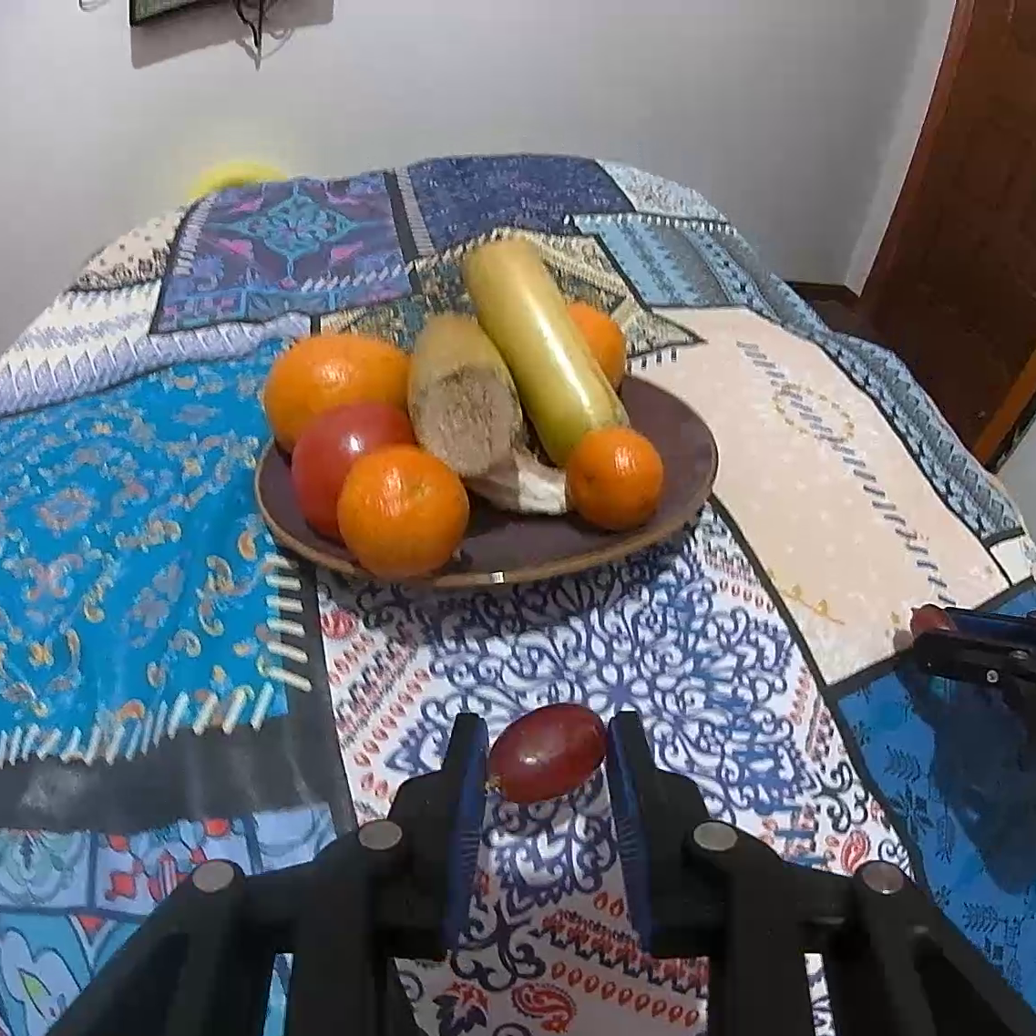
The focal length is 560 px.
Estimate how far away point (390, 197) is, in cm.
41.8
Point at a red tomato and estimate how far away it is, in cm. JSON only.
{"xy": [344, 434], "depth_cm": 16.7}
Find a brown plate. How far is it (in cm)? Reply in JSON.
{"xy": [506, 548], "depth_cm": 18.9}
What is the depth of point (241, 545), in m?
0.190
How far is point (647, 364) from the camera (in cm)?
30.4
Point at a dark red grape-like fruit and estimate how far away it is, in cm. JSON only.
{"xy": [551, 750], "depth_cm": 11.4}
